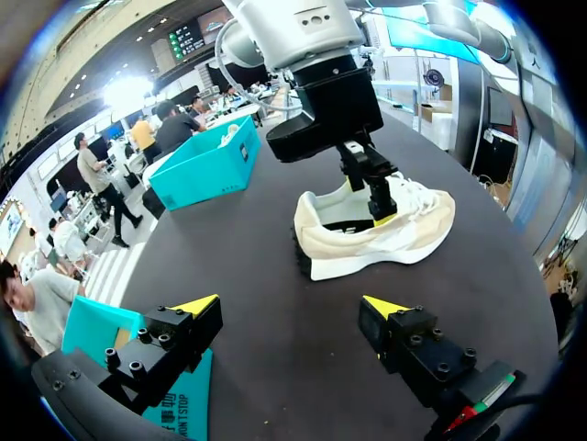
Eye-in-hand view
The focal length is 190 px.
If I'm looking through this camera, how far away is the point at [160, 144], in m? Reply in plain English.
From where the picture was taken, the point at [160, 144] is about 1.465 m away.

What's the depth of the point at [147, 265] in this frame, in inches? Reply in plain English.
The point at [147, 265] has a depth from the camera of 15.9 in.

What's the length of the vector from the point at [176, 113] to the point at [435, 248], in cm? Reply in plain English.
distance from the point at [176, 113] to the point at [435, 248] is roughly 222.4 cm

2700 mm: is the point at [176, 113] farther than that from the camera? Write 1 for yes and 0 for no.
0

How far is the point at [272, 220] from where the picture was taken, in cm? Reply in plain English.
The point at [272, 220] lies at roughly 40.6 cm from the camera.

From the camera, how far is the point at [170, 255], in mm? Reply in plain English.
The camera sees the point at [170, 255] at a depth of 406 mm.

